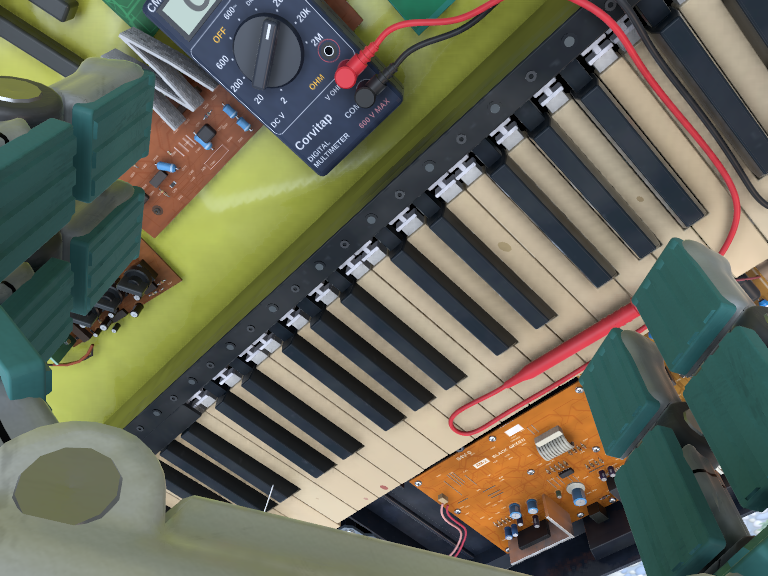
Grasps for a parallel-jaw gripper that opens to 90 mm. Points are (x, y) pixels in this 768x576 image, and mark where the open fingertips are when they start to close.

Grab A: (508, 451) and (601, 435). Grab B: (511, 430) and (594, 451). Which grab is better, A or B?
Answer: A

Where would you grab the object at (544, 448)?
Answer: [[526, 454], [579, 427]]

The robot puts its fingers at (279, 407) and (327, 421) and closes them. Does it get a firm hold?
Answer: No

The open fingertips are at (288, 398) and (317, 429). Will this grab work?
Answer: No

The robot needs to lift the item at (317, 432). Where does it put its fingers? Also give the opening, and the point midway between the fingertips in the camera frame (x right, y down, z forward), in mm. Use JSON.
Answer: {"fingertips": [[287, 426], [319, 401]], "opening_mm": 32, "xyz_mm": [-52, 82, 397]}

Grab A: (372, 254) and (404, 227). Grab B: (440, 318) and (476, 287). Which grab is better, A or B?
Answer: B

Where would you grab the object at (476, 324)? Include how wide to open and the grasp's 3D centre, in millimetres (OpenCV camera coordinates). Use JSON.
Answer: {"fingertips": [[442, 314], [473, 290]], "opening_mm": 23, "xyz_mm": [41, 8, 341]}

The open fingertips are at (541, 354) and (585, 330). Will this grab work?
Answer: No

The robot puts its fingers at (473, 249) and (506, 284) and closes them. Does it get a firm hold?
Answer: No

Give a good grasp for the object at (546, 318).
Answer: [[469, 282], [512, 251]]

